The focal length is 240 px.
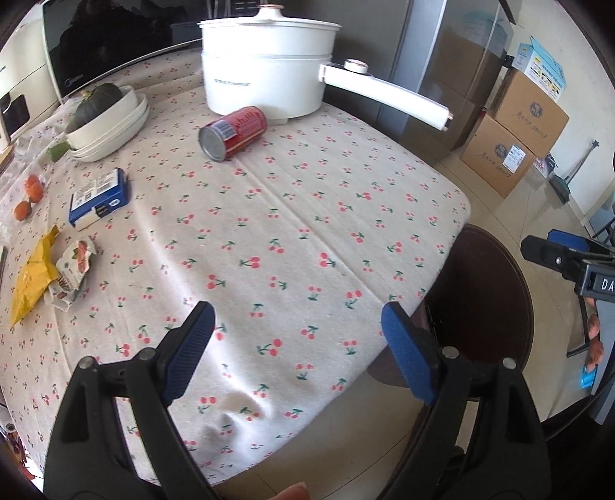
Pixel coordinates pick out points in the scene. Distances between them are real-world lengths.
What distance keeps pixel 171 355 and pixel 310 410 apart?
0.12m

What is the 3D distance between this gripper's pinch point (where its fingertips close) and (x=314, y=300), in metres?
0.06

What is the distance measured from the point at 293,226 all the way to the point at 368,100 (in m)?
0.43

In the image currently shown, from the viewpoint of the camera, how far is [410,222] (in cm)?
24.8

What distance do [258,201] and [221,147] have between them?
8.5cm

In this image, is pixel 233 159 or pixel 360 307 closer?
pixel 360 307

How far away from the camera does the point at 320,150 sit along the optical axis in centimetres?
31.1

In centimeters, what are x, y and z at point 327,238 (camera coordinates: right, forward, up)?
(2.9, 22.4, 0.4)

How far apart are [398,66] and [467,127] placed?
76.2 centimetres

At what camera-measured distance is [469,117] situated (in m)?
0.72

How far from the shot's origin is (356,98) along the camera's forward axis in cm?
48.9

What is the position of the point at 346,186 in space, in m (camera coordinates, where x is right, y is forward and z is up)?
(0.058, 0.272, 0.066)

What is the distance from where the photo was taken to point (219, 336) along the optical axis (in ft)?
0.53

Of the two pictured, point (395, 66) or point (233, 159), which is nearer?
point (233, 159)

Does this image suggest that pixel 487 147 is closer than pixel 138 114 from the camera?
No

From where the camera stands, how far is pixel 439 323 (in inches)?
17.76

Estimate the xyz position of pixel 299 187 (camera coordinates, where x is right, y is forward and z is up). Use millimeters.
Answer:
(3, 263, 62)

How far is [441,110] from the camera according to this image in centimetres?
25.4

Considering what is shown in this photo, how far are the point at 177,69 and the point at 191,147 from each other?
10.75 inches

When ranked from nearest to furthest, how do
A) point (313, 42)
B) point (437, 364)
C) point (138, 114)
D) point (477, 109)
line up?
point (437, 364)
point (313, 42)
point (138, 114)
point (477, 109)

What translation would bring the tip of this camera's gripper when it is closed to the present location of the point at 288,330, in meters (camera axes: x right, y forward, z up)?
(-0.006, 0.039, -0.032)

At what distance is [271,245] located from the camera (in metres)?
0.21

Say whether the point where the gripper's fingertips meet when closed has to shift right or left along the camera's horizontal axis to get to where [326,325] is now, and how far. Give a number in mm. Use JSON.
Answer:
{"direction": "right", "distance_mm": 23}

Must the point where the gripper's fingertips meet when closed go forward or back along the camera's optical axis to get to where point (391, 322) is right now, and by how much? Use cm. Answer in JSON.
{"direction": "back", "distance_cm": 3.3}

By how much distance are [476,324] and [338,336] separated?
38.2 cm

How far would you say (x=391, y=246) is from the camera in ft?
0.74

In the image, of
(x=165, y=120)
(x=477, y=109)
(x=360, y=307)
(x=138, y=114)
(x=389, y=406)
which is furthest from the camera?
(x=477, y=109)
